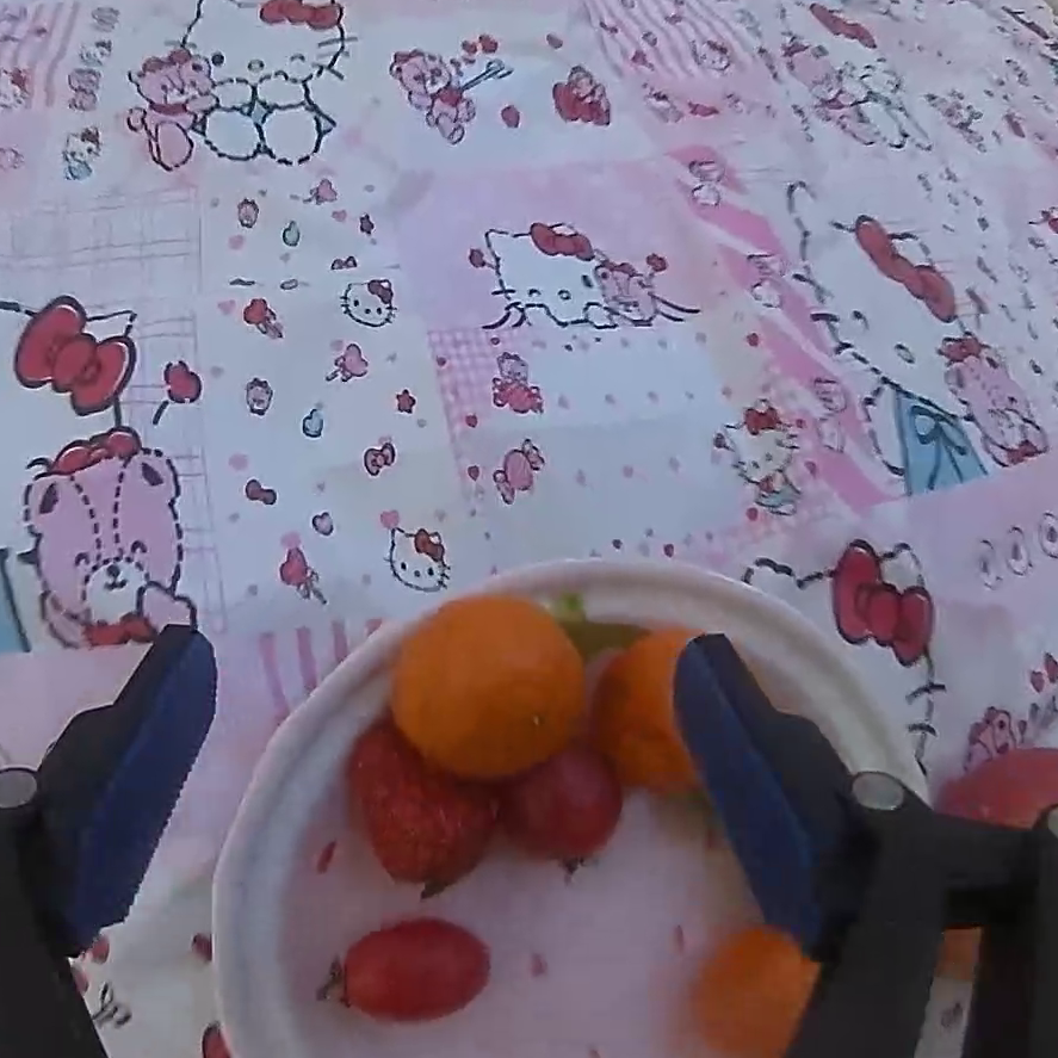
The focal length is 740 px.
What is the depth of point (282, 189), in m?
0.246
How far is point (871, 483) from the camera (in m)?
0.213
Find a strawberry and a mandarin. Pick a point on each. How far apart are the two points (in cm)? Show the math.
Strawberry: pixel (427, 822), depth ≈ 15.4 cm
Mandarin: pixel (487, 682), depth ≈ 15.2 cm
Offset across the image ≈ 3.8 cm
Depth offset = 15.4 − 15.2 = 0.2 cm
Distance = √(offset across the image² + depth offset²) = √(3.8² + 0.2²) = 3.8 cm
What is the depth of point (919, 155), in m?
0.306
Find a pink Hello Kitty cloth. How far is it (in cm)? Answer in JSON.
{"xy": [261, 252], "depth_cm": 23.2}
